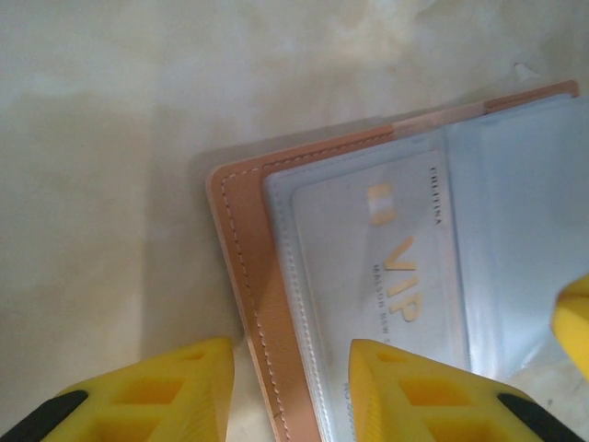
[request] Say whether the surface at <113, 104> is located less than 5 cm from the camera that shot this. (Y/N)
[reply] N
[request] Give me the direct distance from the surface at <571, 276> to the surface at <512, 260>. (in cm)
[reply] around 3 cm
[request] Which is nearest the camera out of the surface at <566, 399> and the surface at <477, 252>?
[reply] the surface at <477, 252>
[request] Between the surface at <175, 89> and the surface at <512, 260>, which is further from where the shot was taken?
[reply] the surface at <512, 260>
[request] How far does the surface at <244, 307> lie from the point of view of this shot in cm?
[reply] around 9 cm
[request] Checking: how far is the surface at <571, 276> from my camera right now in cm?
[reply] around 14 cm
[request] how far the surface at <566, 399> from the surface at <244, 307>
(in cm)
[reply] around 19 cm
